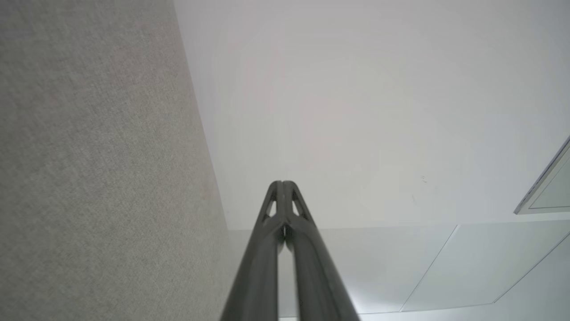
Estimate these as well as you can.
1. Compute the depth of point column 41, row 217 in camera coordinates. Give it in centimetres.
about 12.8 cm
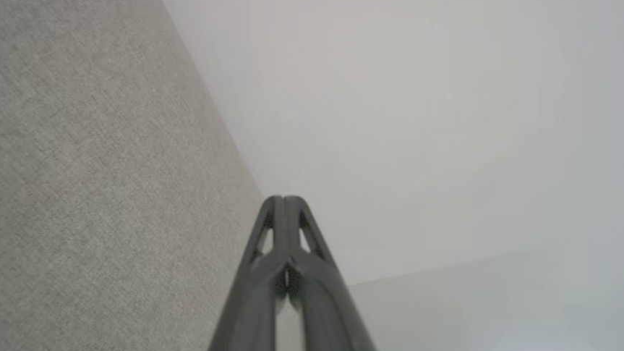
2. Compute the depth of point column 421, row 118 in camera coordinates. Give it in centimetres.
about 61.3 cm
